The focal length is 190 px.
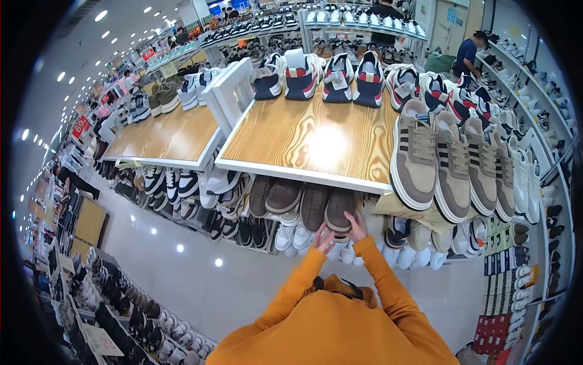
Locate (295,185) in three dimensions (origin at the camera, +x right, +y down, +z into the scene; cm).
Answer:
(-1.3, -1.6, 66.5)

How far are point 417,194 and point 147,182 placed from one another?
3.637 feet

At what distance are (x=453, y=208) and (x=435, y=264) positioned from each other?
816mm

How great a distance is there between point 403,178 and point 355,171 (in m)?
0.11

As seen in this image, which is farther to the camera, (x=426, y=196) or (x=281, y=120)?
(x=281, y=120)

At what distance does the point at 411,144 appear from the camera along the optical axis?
1.083 feet

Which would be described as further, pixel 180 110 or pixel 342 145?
pixel 180 110

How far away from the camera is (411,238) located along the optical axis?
612 mm

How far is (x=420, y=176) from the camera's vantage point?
0.31m

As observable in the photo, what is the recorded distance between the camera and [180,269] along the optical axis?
220.4cm

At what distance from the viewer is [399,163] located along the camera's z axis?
0.35 meters

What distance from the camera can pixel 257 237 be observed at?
1.08m

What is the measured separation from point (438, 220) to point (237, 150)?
25.05 inches

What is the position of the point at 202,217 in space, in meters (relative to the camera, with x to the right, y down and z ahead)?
(-0.623, 0.173, 1.071)

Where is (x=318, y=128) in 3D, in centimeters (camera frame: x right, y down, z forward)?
(5.3, -16.6, 48.2)

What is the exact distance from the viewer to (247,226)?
1082 millimetres

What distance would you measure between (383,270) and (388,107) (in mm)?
480

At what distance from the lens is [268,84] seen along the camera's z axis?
527mm

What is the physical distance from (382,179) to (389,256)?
0.73 metres

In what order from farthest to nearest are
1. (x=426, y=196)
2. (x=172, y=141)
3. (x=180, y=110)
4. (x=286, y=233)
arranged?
(x=286, y=233) → (x=180, y=110) → (x=172, y=141) → (x=426, y=196)

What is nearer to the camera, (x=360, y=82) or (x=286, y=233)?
(x=360, y=82)

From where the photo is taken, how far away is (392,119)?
1.524ft

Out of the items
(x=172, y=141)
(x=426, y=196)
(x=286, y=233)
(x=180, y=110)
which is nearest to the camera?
(x=426, y=196)
